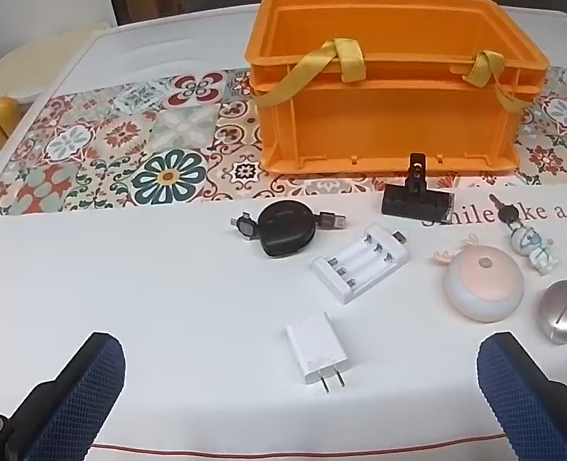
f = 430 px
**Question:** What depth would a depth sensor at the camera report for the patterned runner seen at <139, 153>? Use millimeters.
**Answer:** 527 mm

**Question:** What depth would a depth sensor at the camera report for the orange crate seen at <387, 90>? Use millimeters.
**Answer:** 380 mm

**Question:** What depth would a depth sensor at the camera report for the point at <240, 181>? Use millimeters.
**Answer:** 473 mm

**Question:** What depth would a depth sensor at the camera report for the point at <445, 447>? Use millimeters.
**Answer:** 272 mm

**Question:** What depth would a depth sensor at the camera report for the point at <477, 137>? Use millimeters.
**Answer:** 418 mm

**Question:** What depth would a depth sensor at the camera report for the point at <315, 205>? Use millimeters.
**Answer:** 440 mm

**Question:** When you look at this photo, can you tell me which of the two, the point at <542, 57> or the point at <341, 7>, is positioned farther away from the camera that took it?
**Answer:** the point at <341, 7>

